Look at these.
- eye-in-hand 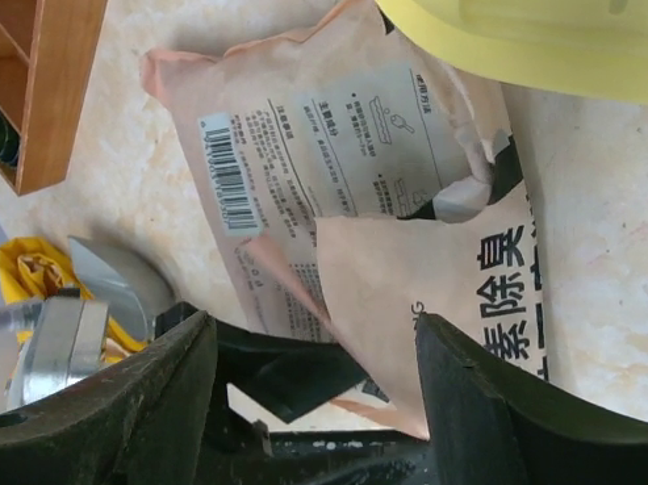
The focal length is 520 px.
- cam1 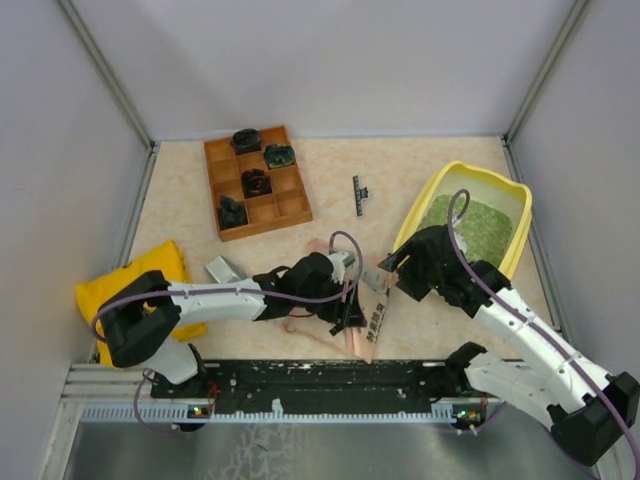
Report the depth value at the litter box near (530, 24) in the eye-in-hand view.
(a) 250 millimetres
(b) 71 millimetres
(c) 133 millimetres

c

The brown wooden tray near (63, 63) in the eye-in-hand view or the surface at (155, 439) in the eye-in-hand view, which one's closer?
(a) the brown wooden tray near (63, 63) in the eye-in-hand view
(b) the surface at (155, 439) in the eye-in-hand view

b

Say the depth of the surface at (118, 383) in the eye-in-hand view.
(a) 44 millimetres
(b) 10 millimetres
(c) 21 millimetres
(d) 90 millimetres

d

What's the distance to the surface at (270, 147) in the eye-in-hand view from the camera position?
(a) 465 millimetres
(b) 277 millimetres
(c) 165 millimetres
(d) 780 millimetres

b

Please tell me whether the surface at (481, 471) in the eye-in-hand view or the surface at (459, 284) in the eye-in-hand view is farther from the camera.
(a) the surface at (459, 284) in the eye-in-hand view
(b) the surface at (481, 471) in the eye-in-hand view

a

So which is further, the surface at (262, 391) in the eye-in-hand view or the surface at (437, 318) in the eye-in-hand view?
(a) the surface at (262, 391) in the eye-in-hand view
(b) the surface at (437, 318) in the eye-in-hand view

a

